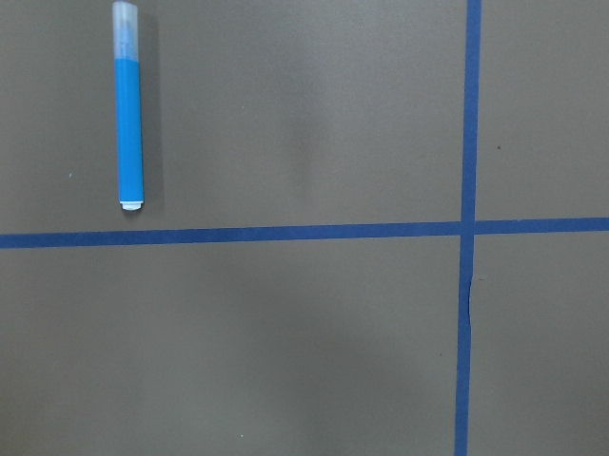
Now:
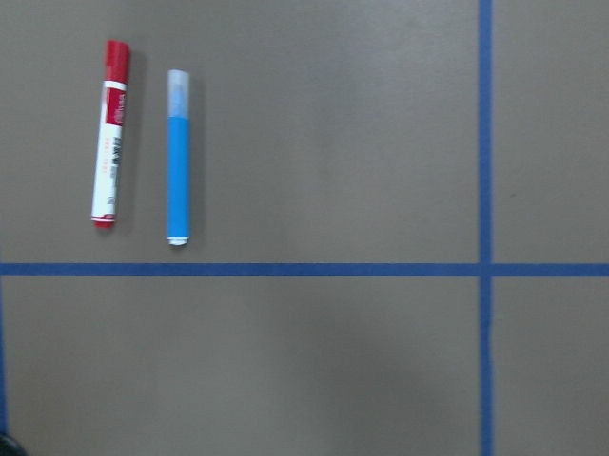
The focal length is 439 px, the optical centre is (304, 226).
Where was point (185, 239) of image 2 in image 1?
[139, 203]
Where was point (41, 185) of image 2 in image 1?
out of view
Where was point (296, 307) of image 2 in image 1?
[268, 274]
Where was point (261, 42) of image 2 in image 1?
out of view
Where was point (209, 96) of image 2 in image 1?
[160, 35]
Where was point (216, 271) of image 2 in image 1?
[178, 237]
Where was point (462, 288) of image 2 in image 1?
[445, 248]
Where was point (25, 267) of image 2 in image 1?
out of view
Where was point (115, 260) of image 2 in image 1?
[59, 229]
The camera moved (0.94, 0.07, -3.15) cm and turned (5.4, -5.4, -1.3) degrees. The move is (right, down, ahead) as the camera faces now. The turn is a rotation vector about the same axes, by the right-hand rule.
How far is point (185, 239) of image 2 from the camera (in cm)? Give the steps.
In image 1: (139, 203)
Lens distortion: small
With the camera's turn undone = (139, 203) rotated by (-5.4, 5.4, 1.3) degrees = (185, 241)
Disparity in y = 241 - 239 = 2 px, too small to triangulate
Depth ~ 34.5 cm
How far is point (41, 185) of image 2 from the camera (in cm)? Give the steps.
In image 1: out of view, so can't triangulate
Depth ~ 35.8 cm
